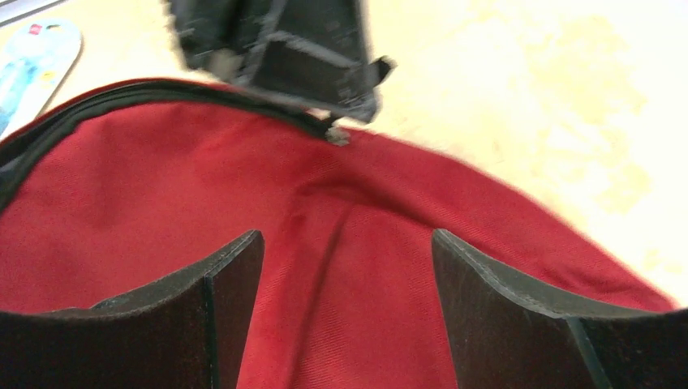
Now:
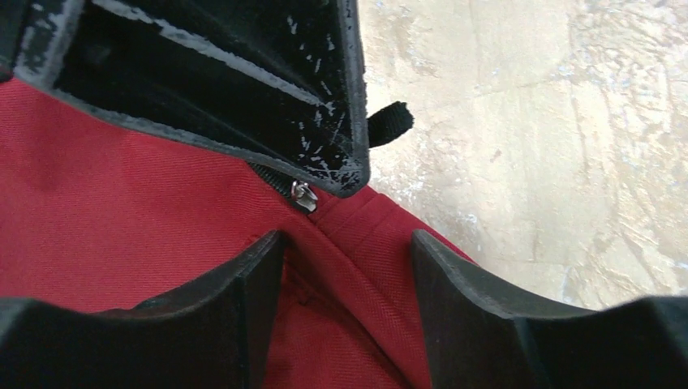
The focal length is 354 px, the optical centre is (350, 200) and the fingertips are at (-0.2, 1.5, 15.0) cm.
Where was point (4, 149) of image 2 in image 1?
[64, 200]
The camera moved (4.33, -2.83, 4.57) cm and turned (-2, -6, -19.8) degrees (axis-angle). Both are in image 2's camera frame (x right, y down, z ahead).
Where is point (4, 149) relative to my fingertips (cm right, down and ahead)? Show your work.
In image 1: (64, 200)
Lens distortion: small
With the camera's turn undone = (64, 200) rotated by (2, 6, 19.8) degrees = (136, 104)
Disparity in x = 136 - 4 = 132 px
Pixels from centre = 136 - 350 = -214 px
Depth = (focal length * move right - pixels from centre * move ahead) / disparity = (354 * 4.33 - (-214) * 4.57) / 132 = (1532.82 - (-977.98)) / 132 = 2510.8 / 132 = 19.0 cm
Right of the camera: about -18.9 cm
Down from the camera: about -2.8 cm
Offset = (right, down, depth) - fingertips = (-18.9, -2.8, 19.0) - (-0.2, 1.5, 15.0) = (-18.7, -4.3, 4.0) cm
Would the fingertips close on that exact spot? no
